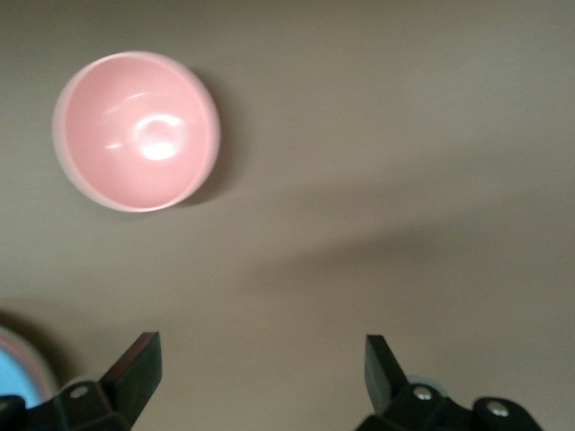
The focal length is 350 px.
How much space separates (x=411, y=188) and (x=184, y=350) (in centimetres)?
30.6

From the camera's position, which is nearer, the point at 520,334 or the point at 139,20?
the point at 139,20

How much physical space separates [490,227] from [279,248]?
0.765ft

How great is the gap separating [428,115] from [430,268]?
165 millimetres

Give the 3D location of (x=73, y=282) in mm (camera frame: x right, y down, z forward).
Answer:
(-233, 71, 371)

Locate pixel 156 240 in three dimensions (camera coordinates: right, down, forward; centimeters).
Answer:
(-14.1, 2.5, 36.9)

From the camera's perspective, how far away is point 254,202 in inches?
14.47

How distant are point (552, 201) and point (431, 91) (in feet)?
0.601

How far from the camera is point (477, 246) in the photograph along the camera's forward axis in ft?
1.253

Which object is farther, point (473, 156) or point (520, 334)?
point (520, 334)

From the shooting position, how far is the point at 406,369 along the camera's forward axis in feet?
1.311

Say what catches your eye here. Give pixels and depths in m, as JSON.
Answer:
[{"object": "pink bowl", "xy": [136, 130], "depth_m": 0.341}]

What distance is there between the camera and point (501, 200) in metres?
0.376

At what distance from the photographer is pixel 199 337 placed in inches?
15.17

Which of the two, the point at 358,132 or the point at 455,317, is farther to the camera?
the point at 455,317

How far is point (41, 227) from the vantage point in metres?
0.362

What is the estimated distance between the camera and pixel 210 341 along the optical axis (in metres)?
0.387

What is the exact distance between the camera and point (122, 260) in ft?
1.215
